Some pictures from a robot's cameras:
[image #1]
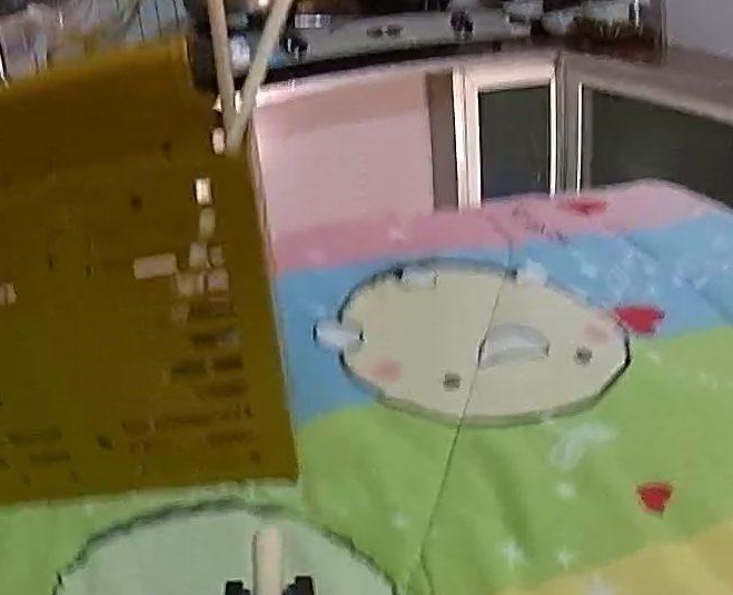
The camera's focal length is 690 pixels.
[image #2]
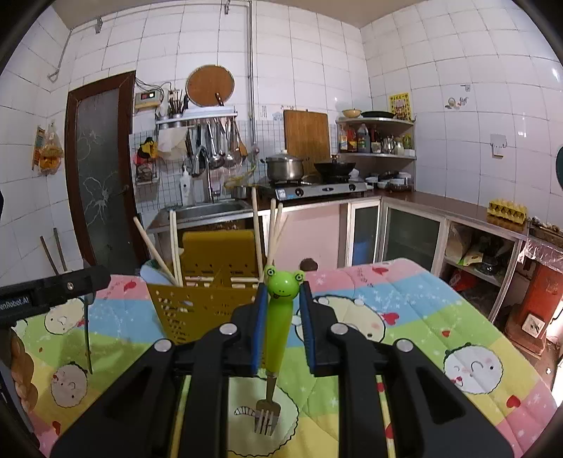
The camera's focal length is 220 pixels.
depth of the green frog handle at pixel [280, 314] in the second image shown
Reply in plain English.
The camera is 0.121 metres from the green frog handle at pixel [280, 314] in the second image shown.
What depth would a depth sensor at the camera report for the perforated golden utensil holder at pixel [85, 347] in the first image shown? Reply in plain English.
I'd say 0.227 metres.
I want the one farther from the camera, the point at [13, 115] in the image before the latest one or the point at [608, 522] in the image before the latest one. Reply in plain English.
The point at [13, 115] in the image before the latest one is farther.
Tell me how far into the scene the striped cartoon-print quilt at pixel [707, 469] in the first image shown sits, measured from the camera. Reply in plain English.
Depth: 0.235 metres.
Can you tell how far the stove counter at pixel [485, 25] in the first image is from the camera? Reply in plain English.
Approximately 1.473 metres.
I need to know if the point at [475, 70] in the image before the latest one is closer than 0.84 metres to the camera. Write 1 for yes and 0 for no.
0
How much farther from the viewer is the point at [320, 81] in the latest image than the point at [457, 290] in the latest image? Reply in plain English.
Looks like 0.588 metres.
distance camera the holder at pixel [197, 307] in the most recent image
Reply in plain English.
Its depth is about 0.222 metres.
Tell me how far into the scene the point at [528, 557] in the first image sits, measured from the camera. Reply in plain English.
Roughly 0.211 metres from the viewpoint.
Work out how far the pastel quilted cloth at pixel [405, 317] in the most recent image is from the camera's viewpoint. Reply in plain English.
Approximately 0.294 metres.
